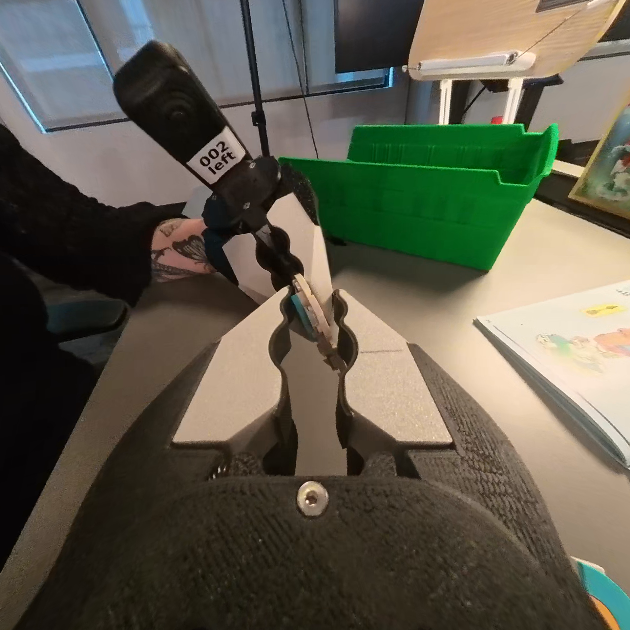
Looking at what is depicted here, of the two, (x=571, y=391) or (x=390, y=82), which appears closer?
(x=571, y=391)

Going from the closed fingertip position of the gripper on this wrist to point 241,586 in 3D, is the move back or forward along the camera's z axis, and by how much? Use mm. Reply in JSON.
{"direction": "back", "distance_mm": 113}

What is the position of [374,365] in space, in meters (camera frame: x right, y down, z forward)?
(0.019, 0.016, 0.086)

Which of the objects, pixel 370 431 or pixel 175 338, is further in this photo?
pixel 175 338

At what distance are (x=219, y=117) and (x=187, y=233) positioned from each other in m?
0.153

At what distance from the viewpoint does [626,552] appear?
0.406 feet

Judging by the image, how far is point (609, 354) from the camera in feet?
0.631

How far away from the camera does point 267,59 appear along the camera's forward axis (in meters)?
2.124

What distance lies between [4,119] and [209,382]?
11.603ft

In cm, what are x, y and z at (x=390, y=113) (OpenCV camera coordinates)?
(70.3, -188.3, 246.8)

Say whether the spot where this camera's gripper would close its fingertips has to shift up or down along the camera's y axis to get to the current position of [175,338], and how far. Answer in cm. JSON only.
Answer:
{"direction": "down", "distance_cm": 3.7}

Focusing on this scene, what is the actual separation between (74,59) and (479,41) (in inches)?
118.01

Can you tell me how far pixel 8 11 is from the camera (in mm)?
1797

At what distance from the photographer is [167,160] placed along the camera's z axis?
2378 millimetres

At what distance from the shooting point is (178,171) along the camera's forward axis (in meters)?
2.442

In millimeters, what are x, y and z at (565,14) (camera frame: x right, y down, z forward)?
(287, -344, 303)

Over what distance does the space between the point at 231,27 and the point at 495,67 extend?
8.533 feet

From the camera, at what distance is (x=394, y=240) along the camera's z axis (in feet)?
1.073

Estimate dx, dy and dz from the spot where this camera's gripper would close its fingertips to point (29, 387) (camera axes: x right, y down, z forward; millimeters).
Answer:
(-262, 80, 89)

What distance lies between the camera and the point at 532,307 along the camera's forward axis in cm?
24.3

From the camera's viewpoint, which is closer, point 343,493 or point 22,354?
point 343,493

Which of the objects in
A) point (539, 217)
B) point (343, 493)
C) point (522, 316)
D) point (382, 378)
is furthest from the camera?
point (539, 217)

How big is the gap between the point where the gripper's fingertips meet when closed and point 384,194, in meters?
0.198

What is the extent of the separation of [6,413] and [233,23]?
289.3cm

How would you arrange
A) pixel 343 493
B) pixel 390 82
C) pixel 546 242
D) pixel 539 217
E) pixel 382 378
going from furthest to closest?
pixel 390 82
pixel 539 217
pixel 546 242
pixel 382 378
pixel 343 493

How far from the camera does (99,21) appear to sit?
1.885 m

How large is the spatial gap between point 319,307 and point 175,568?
0.098 metres
